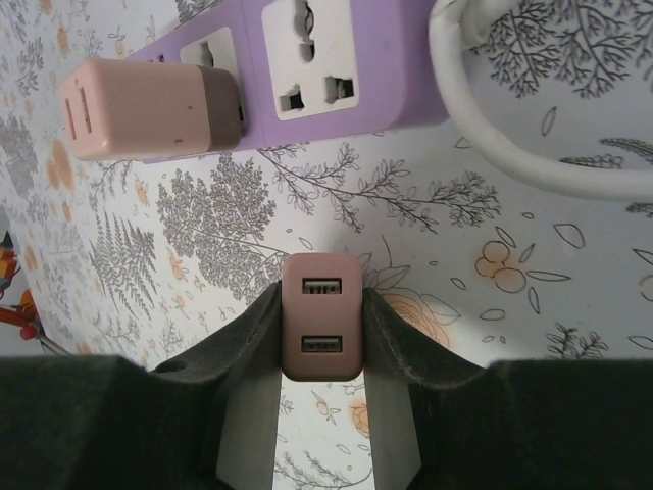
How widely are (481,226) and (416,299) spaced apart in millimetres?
39

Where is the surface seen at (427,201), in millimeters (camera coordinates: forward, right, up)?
(137, 34, 14)

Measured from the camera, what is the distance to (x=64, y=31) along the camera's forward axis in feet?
0.946

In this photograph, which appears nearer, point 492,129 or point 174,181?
point 492,129

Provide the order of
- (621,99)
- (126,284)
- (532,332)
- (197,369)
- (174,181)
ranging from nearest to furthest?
1. (197,369)
2. (621,99)
3. (532,332)
4. (174,181)
5. (126,284)

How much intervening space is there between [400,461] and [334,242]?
0.111m

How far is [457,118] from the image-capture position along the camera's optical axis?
0.096m

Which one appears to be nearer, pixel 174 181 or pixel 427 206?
pixel 427 206

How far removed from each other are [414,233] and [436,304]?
2.8 cm

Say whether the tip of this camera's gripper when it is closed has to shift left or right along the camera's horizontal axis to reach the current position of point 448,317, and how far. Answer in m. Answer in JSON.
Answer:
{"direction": "right", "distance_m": 0.045}

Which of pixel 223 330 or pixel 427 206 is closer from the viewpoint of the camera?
pixel 223 330

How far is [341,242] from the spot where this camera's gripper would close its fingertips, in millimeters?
29

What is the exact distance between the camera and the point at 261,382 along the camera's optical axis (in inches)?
3.18

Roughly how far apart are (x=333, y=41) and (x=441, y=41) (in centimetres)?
3.1

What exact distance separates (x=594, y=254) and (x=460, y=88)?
0.060m

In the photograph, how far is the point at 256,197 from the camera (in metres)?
0.197

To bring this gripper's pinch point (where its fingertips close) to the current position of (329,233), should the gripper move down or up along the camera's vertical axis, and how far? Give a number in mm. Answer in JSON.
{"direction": "up", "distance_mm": 23}

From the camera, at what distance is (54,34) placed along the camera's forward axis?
0.302m

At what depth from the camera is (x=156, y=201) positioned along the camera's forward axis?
26.8 centimetres

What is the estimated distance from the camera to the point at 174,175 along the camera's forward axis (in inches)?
9.59

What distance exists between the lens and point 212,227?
0.758ft

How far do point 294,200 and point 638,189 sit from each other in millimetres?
123

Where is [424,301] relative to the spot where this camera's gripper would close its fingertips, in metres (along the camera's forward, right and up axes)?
(0.000, 0.038, -0.003)

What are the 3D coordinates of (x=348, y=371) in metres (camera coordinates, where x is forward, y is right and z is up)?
(0.124, 0.006, -0.039)

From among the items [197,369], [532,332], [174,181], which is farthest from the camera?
[174,181]

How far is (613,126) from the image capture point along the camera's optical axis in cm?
9.8

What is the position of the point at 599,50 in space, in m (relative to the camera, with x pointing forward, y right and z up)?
(0.096, 0.065, 0.047)
